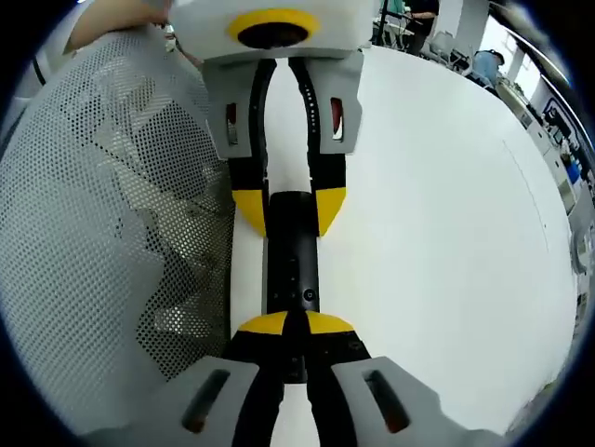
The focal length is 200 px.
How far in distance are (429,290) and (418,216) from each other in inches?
2.82

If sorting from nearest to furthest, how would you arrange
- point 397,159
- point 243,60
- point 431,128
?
1. point 243,60
2. point 397,159
3. point 431,128

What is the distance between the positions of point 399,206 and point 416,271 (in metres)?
0.06

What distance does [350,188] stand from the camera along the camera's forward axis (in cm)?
18.0

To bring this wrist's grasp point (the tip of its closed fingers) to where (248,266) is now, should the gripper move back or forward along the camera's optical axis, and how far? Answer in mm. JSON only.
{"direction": "forward", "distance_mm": 27}

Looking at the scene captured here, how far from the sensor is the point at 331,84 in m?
0.09

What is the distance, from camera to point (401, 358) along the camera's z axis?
0.374 feet

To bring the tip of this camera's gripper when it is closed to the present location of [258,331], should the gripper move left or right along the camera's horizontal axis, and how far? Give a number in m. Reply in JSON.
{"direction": "left", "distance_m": 0.029}

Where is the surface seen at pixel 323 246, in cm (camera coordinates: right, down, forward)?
(2.2, 1.9, 15.9)

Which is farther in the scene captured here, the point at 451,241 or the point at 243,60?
the point at 451,241

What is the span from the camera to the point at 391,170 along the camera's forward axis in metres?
0.19

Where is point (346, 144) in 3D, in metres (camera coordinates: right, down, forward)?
(0.031, -0.047, 0.110)

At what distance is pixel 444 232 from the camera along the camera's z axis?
156mm

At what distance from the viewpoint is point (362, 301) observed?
0.454ft

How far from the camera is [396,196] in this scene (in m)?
0.17

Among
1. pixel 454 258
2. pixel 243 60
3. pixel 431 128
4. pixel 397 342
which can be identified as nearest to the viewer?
pixel 243 60

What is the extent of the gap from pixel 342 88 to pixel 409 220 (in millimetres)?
133

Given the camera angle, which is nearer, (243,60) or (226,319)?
(243,60)

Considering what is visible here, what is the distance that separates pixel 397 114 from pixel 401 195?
0.16 m

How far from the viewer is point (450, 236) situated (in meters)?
0.15

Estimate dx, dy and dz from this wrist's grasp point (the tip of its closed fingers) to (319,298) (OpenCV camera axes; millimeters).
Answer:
(6, 1, 9)

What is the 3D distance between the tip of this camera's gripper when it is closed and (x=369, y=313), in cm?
4.9

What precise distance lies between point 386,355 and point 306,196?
15.1 cm

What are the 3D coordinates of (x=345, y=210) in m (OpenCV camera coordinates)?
(0.044, -0.010, 0.171)

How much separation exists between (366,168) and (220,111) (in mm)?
152

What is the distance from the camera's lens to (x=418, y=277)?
5.56 inches

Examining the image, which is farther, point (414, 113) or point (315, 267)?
point (414, 113)
